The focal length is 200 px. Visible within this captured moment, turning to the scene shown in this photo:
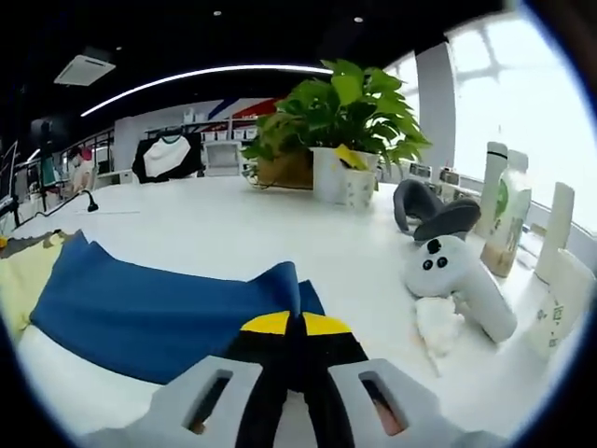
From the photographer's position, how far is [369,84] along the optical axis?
30.7 cm

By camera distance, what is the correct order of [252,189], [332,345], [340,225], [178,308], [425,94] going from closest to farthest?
[332,345], [178,308], [340,225], [252,189], [425,94]

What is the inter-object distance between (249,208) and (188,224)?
13.0 cm

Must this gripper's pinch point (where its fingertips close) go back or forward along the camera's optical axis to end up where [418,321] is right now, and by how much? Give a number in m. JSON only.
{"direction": "back", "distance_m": 0.018}

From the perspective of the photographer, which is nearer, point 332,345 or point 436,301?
point 332,345

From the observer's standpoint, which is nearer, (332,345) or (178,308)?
(332,345)

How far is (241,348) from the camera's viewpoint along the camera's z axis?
6.8 cm

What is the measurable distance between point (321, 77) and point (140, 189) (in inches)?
175.67

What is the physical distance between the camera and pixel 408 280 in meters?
0.16

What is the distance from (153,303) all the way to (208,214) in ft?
0.81

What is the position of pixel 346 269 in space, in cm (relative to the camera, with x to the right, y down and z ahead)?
(5.0, 4.6, 19.0)

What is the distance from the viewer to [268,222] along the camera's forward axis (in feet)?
1.01

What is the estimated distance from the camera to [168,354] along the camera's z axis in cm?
7.5

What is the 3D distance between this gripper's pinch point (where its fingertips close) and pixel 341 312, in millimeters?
25

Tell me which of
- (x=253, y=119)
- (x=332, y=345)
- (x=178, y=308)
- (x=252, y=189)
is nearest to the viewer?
(x=332, y=345)

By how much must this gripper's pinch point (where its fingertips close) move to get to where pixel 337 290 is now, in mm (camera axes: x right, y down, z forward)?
(23, 2, 30)

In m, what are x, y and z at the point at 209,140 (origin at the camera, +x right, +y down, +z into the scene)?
(-2.284, -2.164, 4.476)

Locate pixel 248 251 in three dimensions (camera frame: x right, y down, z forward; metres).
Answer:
(-0.054, 0.032, 0.216)

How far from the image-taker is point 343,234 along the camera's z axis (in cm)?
27.7

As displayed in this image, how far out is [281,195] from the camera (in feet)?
1.70

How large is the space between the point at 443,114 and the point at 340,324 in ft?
7.99

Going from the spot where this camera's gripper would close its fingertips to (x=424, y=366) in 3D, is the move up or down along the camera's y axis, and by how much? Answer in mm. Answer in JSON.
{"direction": "down", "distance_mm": 33}

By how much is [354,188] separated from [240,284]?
309 millimetres

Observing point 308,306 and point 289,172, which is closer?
point 308,306

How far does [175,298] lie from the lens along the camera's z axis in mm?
119

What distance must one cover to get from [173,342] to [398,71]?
3611mm

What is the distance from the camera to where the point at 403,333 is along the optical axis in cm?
10.7
